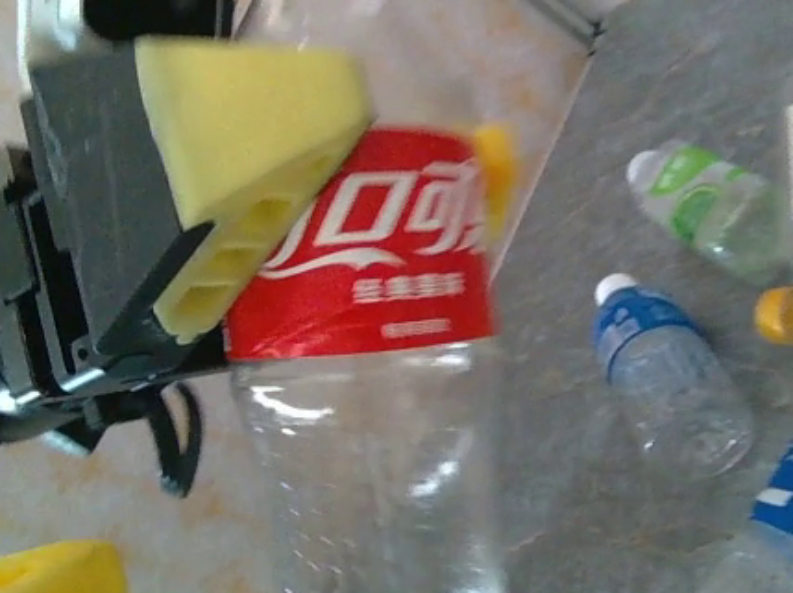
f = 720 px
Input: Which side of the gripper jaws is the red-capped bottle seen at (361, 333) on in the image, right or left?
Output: Left
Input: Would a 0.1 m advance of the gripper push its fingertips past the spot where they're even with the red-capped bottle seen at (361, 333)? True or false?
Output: True
